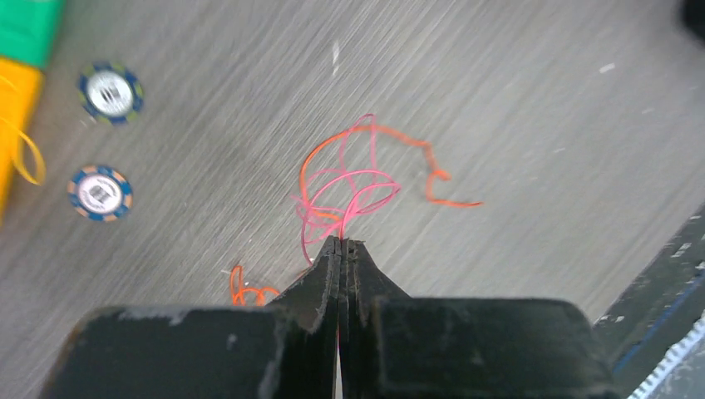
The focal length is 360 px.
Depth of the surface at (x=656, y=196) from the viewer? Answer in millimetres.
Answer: Around 353 millimeters.
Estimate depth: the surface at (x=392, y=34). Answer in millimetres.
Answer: Around 272 millimeters.
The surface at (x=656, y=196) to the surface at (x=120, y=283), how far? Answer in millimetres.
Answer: Around 492 millimeters.
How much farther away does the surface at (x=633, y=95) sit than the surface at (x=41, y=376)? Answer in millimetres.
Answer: Around 45 millimeters.
